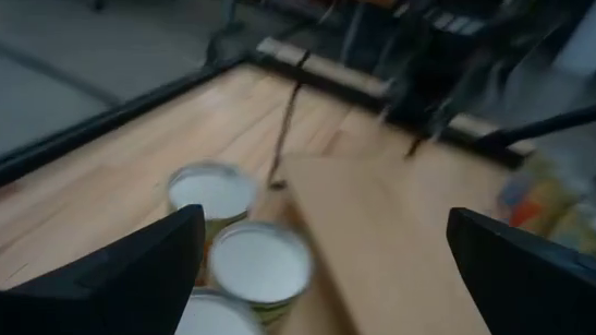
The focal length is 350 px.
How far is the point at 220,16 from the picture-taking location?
4.02 meters

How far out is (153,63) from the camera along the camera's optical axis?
264.2cm

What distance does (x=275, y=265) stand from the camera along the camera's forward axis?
235 mm

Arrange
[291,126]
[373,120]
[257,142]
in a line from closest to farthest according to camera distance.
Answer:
[257,142] → [291,126] → [373,120]

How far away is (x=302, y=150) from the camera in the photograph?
1.774 ft

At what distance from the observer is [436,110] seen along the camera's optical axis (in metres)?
0.67

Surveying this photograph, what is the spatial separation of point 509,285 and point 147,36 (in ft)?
11.25

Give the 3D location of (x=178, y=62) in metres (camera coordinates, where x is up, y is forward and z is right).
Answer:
(0.818, 2.753, -0.936)

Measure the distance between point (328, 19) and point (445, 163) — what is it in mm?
3411

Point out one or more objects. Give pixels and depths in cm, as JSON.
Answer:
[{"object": "can tops", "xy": [259, 262], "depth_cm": 23.4}]

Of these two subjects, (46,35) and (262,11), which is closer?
(46,35)

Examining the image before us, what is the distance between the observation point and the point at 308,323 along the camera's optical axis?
31.4 centimetres

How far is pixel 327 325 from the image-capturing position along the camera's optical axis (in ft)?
1.04

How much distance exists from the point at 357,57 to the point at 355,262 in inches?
130.64

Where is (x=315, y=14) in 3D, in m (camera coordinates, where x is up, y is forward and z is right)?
(1.617, 3.716, 0.185)

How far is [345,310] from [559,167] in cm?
38.7

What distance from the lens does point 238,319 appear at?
7.87 inches

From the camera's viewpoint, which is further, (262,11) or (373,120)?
(262,11)
